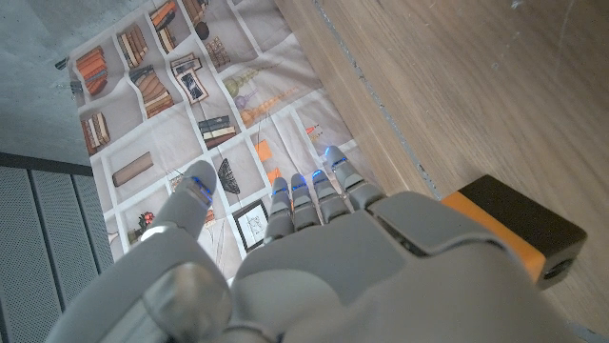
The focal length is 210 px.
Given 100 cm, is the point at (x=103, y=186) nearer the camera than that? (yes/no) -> yes
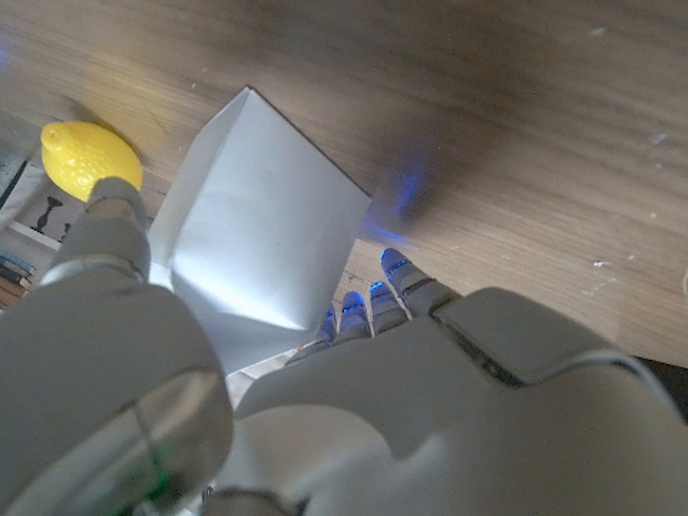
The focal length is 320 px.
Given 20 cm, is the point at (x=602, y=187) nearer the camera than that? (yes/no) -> yes
